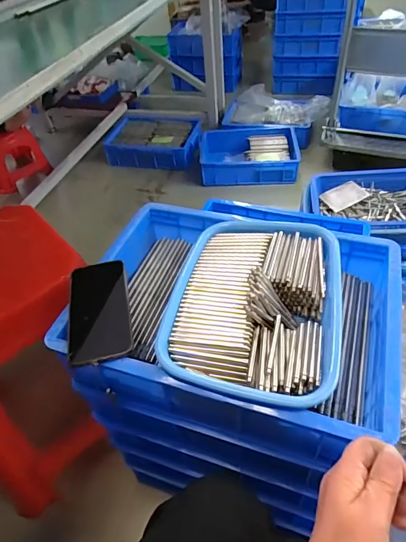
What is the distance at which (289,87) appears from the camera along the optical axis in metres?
2.130

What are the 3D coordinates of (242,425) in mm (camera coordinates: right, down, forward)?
(48, 187, 464)

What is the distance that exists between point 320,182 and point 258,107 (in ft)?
2.832

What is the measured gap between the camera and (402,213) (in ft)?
3.310

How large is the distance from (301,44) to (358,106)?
725mm

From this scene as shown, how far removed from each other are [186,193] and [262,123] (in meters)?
0.485

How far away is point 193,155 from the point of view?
1698 millimetres

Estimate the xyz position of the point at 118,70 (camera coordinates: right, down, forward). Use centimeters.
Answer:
(-48.7, -115.2, 220.0)

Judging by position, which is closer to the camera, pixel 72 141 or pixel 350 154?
pixel 350 154

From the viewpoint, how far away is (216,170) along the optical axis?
61.98 inches

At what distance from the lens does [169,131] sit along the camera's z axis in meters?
1.818

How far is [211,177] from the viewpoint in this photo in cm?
158.5

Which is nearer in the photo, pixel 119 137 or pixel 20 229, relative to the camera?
pixel 20 229

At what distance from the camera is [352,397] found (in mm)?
466

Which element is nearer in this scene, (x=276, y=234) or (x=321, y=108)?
(x=276, y=234)

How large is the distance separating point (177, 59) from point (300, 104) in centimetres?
88.6

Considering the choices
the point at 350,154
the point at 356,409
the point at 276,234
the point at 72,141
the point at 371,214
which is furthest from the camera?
the point at 72,141

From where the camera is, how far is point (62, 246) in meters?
0.704

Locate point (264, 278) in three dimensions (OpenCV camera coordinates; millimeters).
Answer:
(82, 10, 508)

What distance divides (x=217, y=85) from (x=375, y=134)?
744 mm

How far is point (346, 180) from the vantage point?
1113 millimetres

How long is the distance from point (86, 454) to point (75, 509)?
0.099 metres

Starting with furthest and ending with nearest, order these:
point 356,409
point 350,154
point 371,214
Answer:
point 350,154 → point 371,214 → point 356,409
